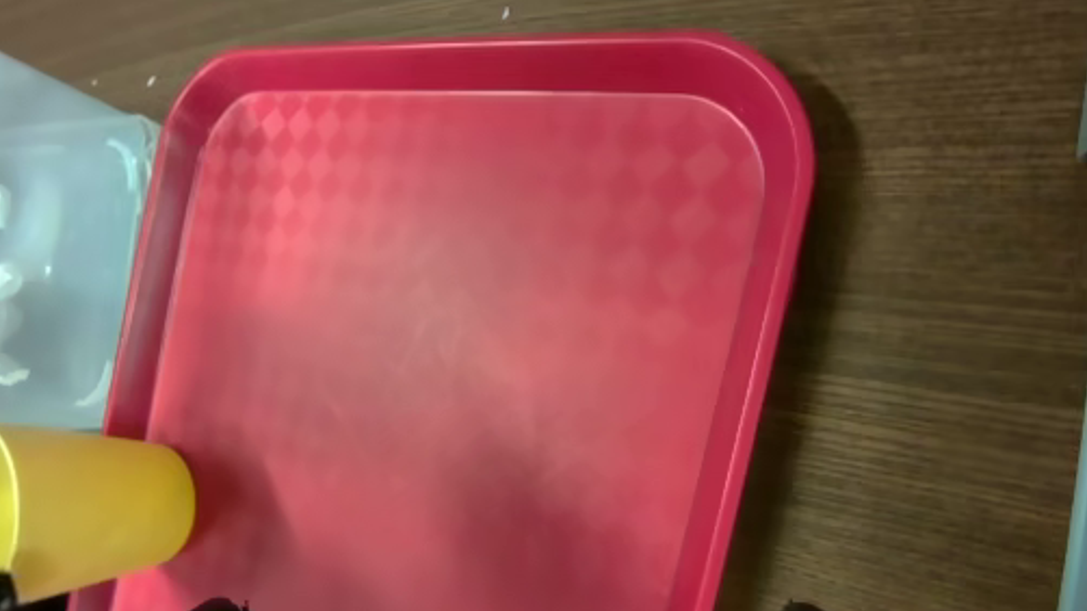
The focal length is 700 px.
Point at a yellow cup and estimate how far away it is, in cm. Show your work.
Location: (55, 505)
Opposite edges: (49, 595), (67, 432)
Size in the image = sqrt((67 - 49)^2 + (595 - 432)^2) = 164 px
Physical size: about 6.4 cm
Distance from the camera = focal length * physical size / size in the image = 700 * 6.4 / 164 = 27.3 cm
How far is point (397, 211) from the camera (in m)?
0.284
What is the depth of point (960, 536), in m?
0.184
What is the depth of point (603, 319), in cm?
23.6
